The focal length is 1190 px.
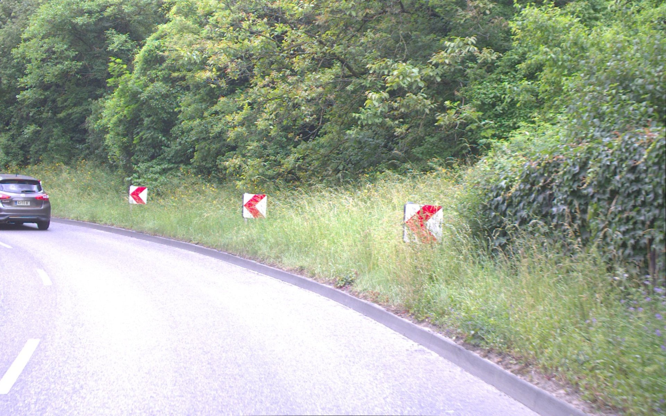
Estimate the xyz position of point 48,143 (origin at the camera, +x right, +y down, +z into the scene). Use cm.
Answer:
(-1194, -252, 5028)

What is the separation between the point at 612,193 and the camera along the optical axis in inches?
413

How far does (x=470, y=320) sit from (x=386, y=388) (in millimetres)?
1660

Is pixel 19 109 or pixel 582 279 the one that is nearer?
pixel 582 279

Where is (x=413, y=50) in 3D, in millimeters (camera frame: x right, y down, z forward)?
(1880, -3454, 26921)

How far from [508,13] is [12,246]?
11.8 metres

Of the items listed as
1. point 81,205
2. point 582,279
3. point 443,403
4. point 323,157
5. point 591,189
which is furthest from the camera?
point 81,205

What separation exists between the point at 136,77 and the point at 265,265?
801 inches

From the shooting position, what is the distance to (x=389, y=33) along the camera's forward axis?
2514 centimetres

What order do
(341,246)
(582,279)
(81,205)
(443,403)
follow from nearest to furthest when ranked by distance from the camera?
(443,403), (582,279), (341,246), (81,205)

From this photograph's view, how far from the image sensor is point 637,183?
32.6 feet

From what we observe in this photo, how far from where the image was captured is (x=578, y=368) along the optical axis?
811cm

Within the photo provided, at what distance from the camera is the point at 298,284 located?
1824cm

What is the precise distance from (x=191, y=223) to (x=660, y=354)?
22325 mm

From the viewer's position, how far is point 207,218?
2781cm

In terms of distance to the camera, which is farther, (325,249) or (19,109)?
(19,109)

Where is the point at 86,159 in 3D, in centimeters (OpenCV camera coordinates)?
(-986, -176, 4798)

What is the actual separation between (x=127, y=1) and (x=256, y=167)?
45.2ft

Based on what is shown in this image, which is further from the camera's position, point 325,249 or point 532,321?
point 325,249

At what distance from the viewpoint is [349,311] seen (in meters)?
14.4

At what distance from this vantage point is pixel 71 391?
882cm

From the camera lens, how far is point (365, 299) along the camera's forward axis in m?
14.6

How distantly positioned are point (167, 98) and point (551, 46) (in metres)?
21.6
